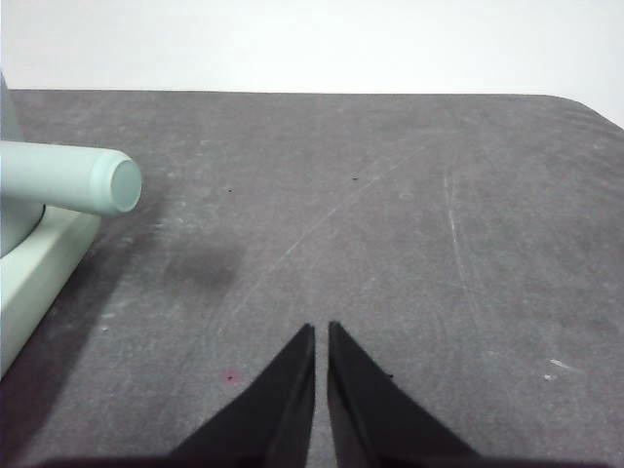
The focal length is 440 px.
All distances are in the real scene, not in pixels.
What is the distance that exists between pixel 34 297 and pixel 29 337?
46 mm

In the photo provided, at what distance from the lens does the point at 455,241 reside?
1.208 feet

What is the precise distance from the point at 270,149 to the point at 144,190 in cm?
15.3

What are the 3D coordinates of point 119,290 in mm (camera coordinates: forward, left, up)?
(304, 138, -40)

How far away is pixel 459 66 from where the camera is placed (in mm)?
685

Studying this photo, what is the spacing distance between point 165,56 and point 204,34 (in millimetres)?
67

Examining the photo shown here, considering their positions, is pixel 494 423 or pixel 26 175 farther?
pixel 494 423

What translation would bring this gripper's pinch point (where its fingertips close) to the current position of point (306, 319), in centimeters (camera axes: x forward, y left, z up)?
(16.5, 1.0, -2.7)

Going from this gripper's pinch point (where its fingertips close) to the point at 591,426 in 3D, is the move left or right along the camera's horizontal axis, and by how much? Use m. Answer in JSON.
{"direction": "right", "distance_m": 0.142}

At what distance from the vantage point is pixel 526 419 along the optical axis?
0.769 ft

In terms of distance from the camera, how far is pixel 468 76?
0.694 metres

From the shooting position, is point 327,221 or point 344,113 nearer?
point 327,221

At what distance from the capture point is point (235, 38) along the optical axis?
0.647 metres

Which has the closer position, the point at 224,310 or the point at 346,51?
the point at 224,310

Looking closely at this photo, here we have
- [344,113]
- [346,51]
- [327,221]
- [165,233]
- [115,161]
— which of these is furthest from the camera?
[346,51]

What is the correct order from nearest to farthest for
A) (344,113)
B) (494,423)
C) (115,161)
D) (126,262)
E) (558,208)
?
(115,161)
(494,423)
(126,262)
(558,208)
(344,113)

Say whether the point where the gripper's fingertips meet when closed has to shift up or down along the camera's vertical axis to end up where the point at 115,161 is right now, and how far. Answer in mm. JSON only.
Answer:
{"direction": "up", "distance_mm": 62}

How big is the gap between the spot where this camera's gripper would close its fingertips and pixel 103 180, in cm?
13.0

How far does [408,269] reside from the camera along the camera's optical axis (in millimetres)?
335

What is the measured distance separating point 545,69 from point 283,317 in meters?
0.636

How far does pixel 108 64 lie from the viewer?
2.153 ft

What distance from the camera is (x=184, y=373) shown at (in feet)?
0.818

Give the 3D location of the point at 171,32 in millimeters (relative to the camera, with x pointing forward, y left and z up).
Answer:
(638, 215, 289)

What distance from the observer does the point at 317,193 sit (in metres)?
0.427

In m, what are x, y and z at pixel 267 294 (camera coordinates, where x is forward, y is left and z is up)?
(0.306, 0.036, -0.044)

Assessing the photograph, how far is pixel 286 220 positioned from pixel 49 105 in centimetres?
43.8

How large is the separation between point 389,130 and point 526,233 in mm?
250
